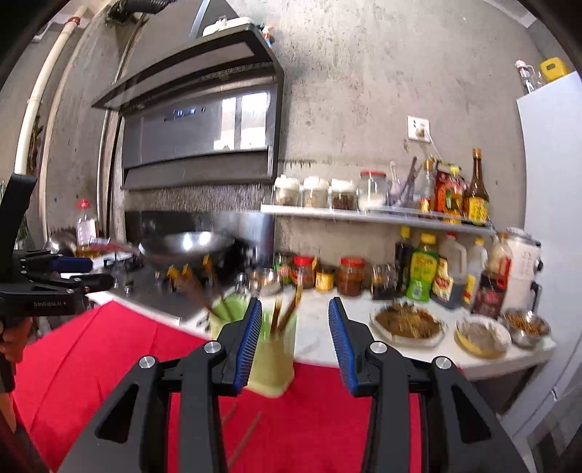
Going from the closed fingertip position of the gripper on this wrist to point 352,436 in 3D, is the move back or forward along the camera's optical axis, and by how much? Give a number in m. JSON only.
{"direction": "forward", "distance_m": 0.108}

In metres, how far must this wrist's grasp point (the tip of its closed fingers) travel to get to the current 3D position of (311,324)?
0.473

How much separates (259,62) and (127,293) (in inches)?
35.75

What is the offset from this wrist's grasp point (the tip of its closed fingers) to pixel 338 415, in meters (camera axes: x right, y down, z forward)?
(0.071, 0.229, 0.153)

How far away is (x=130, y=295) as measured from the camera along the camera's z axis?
0.592 m

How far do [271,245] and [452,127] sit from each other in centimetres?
85.1

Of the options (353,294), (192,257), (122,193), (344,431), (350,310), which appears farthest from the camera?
(122,193)

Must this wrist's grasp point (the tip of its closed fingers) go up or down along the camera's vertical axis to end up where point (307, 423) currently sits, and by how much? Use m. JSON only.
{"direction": "down", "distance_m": 0.230}

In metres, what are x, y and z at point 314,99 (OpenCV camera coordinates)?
(0.077, -0.550, 0.693)

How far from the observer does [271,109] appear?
26.67 inches

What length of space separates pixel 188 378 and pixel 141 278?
0.882m

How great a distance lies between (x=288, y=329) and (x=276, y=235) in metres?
0.554

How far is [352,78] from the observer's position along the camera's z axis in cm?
63.9

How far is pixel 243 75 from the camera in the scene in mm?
626

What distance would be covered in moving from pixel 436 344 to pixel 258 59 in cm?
100.5

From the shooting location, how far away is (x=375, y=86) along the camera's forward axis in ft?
2.058

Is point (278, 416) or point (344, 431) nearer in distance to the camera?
point (344, 431)

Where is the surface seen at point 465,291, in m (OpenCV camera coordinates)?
(0.598, 0.148, 0.606)

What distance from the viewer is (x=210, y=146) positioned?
0.766 metres

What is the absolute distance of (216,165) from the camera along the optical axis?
0.800 metres

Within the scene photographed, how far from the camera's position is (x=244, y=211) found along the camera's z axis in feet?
2.787

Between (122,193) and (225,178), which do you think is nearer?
(225,178)

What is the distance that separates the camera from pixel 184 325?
1.657ft

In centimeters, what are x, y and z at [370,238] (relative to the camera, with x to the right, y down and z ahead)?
(27.2, -3.7, 76.2)

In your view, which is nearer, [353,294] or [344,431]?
[344,431]

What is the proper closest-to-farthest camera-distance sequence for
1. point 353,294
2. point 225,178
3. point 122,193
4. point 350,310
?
1. point 350,310
2. point 353,294
3. point 225,178
4. point 122,193

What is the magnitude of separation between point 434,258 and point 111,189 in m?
1.710
